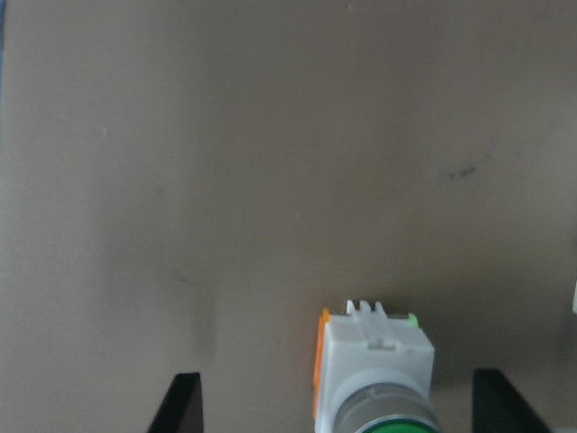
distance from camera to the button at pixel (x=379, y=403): 13 centimeters
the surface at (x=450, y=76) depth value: 16 centimeters
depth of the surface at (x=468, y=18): 16 centimeters
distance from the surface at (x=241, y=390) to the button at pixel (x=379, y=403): 7 centimeters
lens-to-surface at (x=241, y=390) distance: 18 centimeters
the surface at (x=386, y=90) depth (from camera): 16 centimeters
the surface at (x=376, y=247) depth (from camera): 17 centimeters
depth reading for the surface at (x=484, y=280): 18 centimeters
